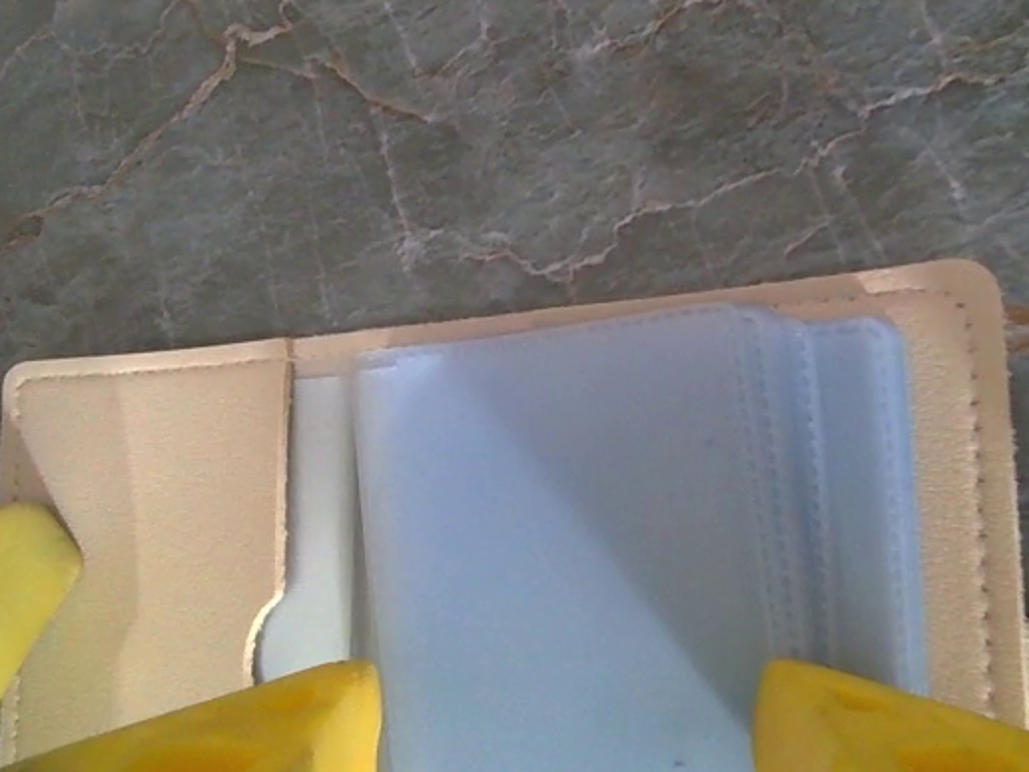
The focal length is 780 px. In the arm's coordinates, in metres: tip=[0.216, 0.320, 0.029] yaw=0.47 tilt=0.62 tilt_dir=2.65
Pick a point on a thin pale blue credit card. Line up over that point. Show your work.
Thin pale blue credit card: pixel (563, 491)
Spot straight below the gripper: (588, 688)
Gap right in the image ~ -0.003 m
Gap up in the image ~ 0.025 m
Image right, in the arm's axes = (cos(yaw), sin(yaw)) = (cos(0.47), sin(0.47)) = (0.892, 0.453)
Image up, in the arm's axes = (-sin(yaw), cos(yaw)) = (-0.453, 0.892)
Move = gap right * image right + gap up * image up = -0.003 * (0.892, 0.453) + 0.025 * (-0.453, 0.892) = (-0.014, 0.021) m
Goal = tip + move = (0.216, 0.320) + (-0.014, 0.021) = (0.202, 0.341) m
Length of the move = sqrt((-0.014)**2 + 0.021**2) = 0.025 m
Lined up before moving (within 0.02 m)? 0.025 >= 0.02, so no
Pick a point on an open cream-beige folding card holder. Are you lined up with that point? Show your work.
Open cream-beige folding card holder: pixel (144, 513)
Spot straight below the gripper: (588, 688)
Gap right in the image ~ -0.080 m
Gap up in the image ~ 0.018 m
Image right, in the arm's axes = (cos(yaw), sin(yaw)) = (cos(0.47), sin(0.47)) = (0.892, 0.453)
Image up, in the arm's axes = (-sin(yaw), cos(yaw)) = (-0.453, 0.892)
Move = gap right * image right + gap up * image up = -0.080 * (0.892, 0.453) + 0.018 * (-0.453, 0.892) = (-0.080, -0.020) m
Goal = tip + move = (0.216, 0.320) + (-0.080, -0.020) = (0.136, 0.300) m
Length of the move = sqrt((-0.080)**2 + (-0.020)**2) = 0.082 m
Lined up (within 0.02 m)? 0.082 >= 0.02, so no
